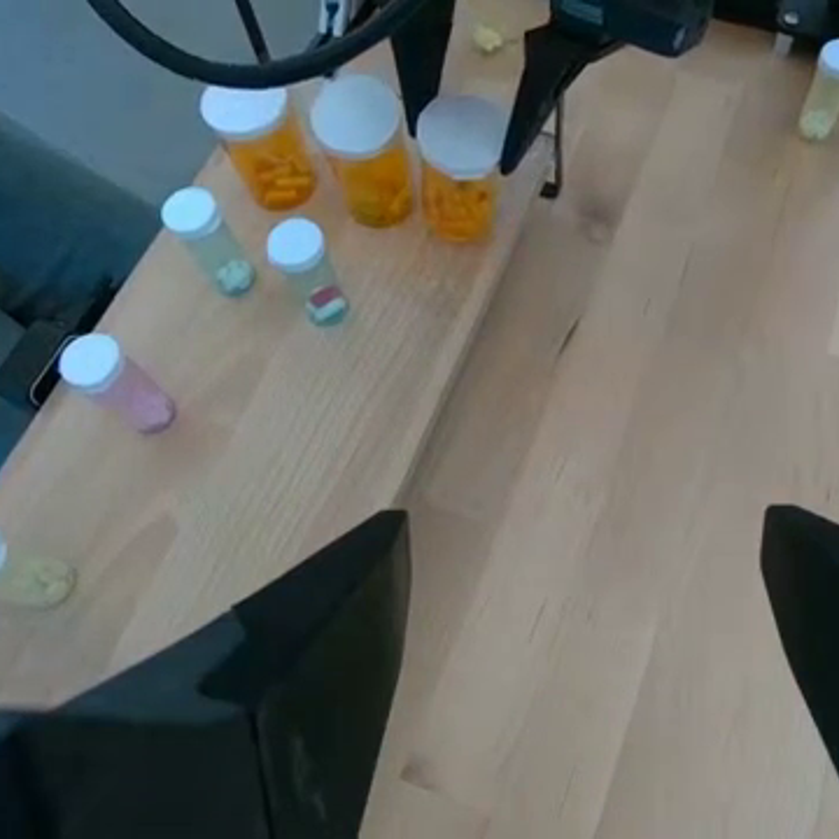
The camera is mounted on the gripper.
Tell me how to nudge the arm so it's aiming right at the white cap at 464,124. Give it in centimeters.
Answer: left 4.3 cm; up 5.8 cm
